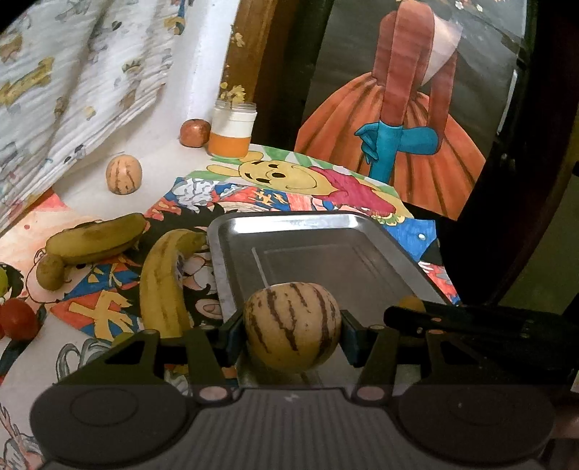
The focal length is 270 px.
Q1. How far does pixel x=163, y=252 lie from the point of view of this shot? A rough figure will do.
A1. Estimated at 18 centimetres.

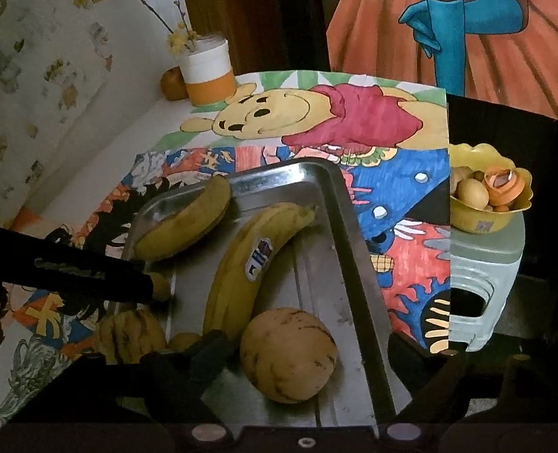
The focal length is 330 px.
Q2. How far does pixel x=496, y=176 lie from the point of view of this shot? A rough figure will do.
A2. Estimated at 52 centimetres.

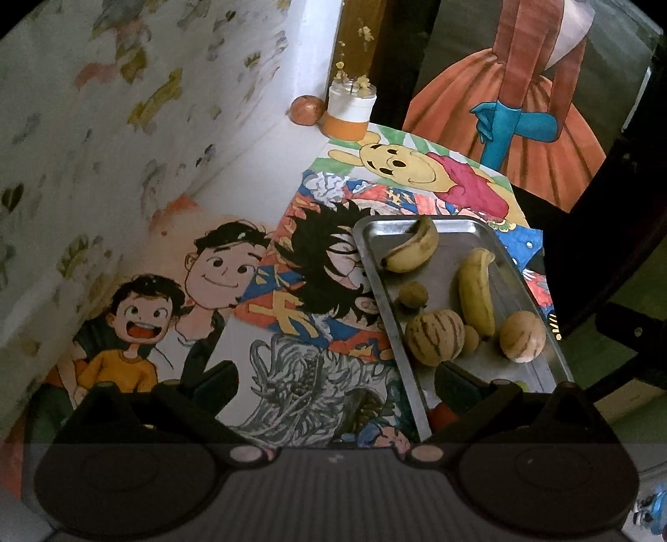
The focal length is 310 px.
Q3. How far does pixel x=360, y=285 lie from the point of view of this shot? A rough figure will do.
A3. Estimated at 32 centimetres.

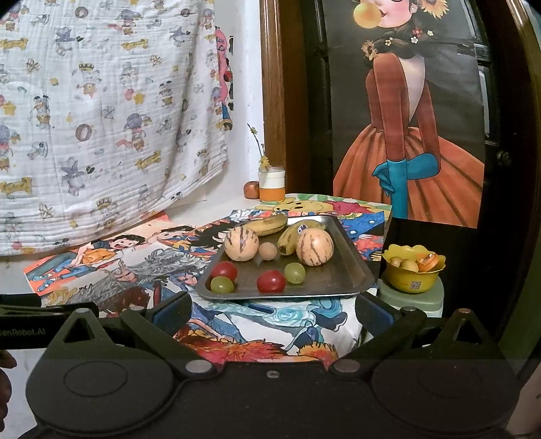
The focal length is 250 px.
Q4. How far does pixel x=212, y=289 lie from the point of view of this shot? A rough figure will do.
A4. Estimated at 27 centimetres.

